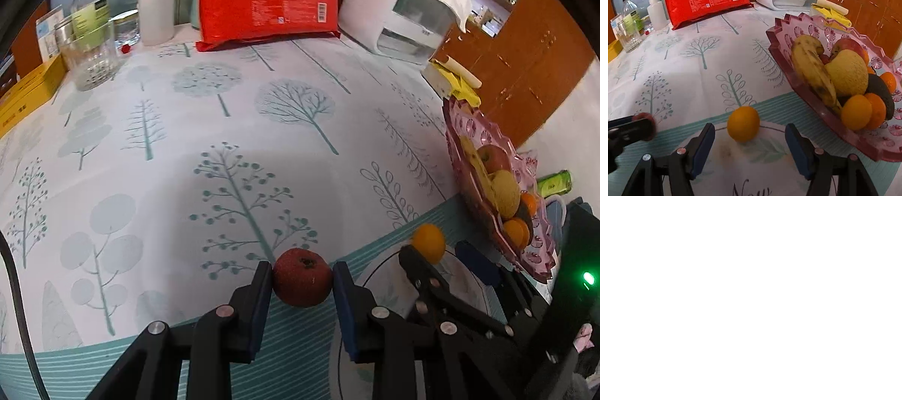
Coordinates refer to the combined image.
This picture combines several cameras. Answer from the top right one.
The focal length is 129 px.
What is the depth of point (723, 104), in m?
0.157
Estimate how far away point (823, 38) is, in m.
0.207
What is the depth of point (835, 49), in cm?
16.8
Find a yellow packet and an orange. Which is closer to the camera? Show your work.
Yellow packet: pixel (833, 15), depth ≈ 29.3 cm
Orange: pixel (743, 123), depth ≈ 11.3 cm
Compare the depths: 11.3 < 29.3
Closer: orange
